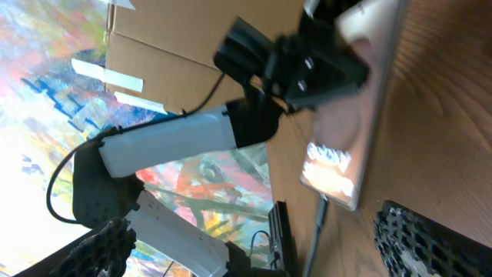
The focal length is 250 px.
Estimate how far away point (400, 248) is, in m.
0.080
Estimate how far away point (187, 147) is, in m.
0.334
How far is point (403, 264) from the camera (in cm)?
8.1
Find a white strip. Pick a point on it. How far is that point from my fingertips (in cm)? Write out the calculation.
Where the fingertips would meet: at (243, 229), depth ≈ 9.5 cm
White strip: at (89, 69), depth ≈ 84.3 cm
Ahead = object depth − fingertip depth = 84.3 − 9.5 = 74.8 cm
Right of the fingertips ≈ -52.5 cm
Down from the fingertips ≈ -26.6 cm
Distance = √(ahead² + right² + down²) = √(74.8² + (-52.5)² + (-26.6)²) = 95.2 cm
